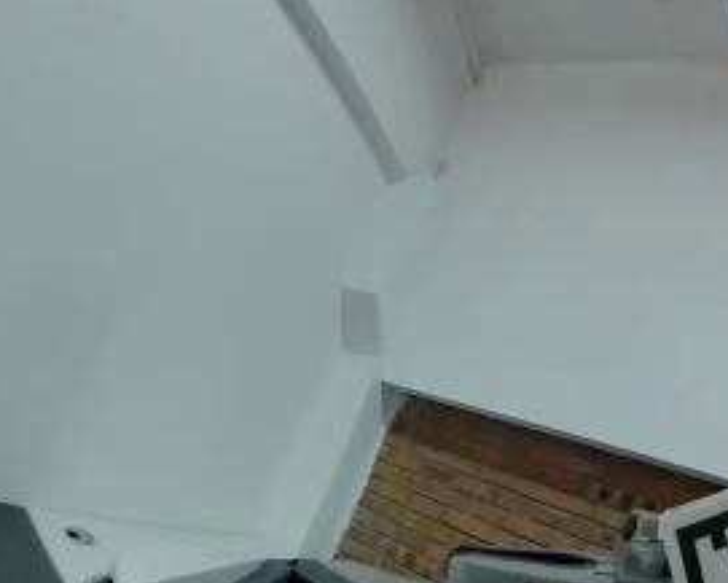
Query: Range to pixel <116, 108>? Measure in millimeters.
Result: Around 672 mm.
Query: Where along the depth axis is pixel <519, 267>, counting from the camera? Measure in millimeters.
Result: That's 1363 mm.
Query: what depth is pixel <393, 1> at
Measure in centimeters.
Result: 134.4 cm, roughly.
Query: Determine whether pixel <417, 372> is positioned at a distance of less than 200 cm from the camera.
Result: yes
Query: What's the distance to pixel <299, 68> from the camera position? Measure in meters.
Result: Roughly 1.084 m.
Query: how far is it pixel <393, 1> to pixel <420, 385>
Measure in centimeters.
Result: Roughly 132.1 cm in a straight line.
